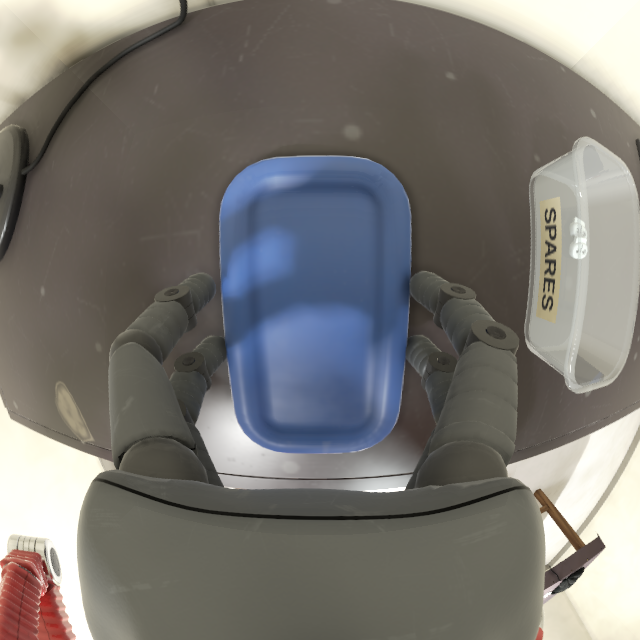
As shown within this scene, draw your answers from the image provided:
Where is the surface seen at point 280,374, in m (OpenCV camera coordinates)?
(-0.022, 0.030, 0.147)

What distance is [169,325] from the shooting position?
0.088m

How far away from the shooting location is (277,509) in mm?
29

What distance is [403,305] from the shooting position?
0.135 metres

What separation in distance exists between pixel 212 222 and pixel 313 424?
0.446 ft

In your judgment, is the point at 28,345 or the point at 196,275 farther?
the point at 28,345

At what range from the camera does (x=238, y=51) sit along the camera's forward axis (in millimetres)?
122

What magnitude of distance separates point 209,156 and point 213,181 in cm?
1.8

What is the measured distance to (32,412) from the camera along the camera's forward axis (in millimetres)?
187

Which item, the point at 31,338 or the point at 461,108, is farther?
the point at 31,338

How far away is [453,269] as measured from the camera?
0.517ft

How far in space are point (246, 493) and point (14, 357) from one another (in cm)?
36.9

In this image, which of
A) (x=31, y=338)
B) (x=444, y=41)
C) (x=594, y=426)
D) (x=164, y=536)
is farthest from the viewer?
(x=594, y=426)

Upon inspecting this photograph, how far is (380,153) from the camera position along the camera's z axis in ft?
0.467

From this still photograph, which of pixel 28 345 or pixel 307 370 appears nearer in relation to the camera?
pixel 307 370

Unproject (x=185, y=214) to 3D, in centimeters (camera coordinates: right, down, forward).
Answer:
(-8.4, -6.6, 14.9)

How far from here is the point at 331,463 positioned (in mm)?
188

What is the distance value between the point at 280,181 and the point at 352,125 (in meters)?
0.066

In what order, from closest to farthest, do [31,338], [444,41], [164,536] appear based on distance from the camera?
[164,536], [444,41], [31,338]

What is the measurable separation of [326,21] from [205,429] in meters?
0.323

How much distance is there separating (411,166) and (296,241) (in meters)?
0.088

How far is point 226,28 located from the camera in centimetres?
11.5

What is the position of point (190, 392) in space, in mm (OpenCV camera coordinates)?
(-56, 31, 106)
